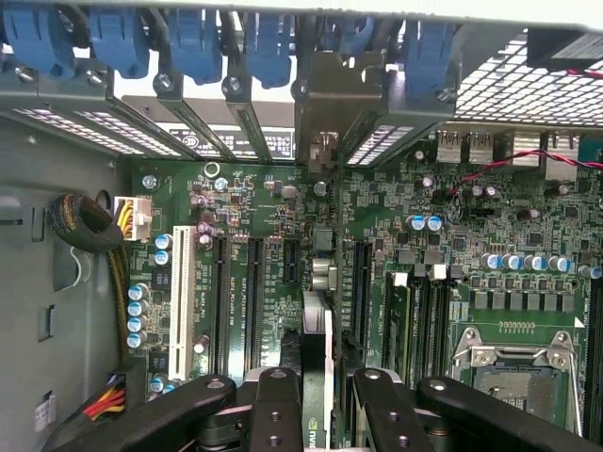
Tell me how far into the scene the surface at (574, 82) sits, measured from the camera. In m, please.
The depth is 0.128 meters.
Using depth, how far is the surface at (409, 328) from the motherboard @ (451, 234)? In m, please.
0.060 meters or so.
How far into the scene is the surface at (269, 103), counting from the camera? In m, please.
Roughly 0.112 meters.
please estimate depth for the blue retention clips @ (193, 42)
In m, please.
0.093 meters, roughly.
